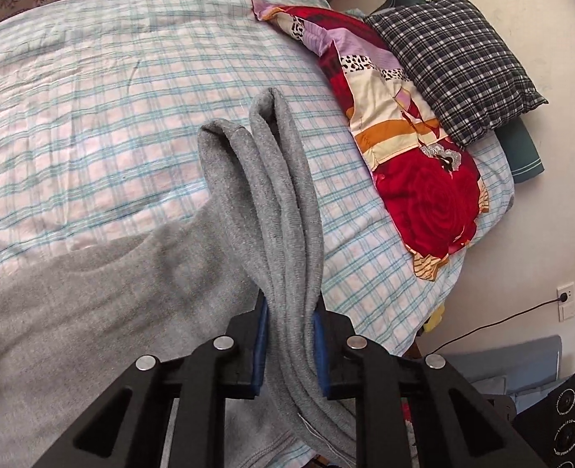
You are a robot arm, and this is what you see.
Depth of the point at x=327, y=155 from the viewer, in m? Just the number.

0.37

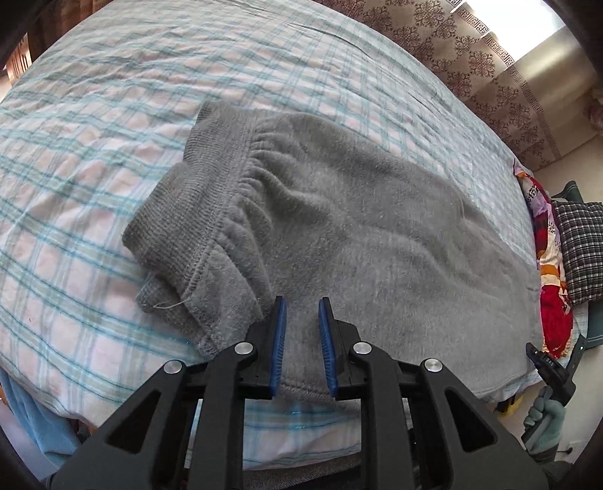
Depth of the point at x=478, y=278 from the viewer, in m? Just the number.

0.21

